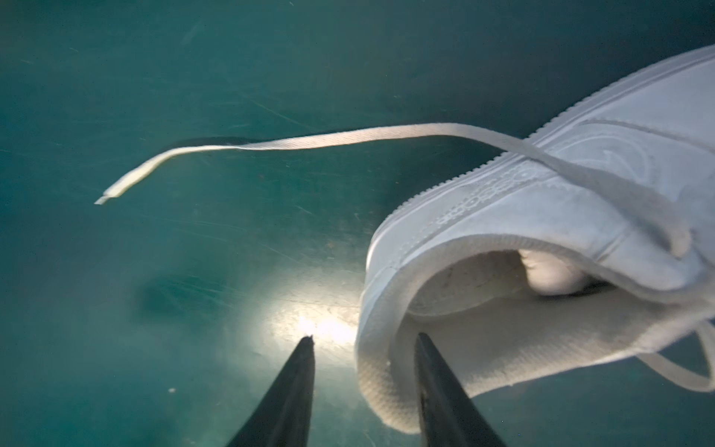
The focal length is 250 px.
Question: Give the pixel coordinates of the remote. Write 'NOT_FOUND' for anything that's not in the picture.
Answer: NOT_FOUND

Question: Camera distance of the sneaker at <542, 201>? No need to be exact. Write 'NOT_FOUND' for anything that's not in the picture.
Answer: ~10 cm

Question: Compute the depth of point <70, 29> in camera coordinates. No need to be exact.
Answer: ~23 cm

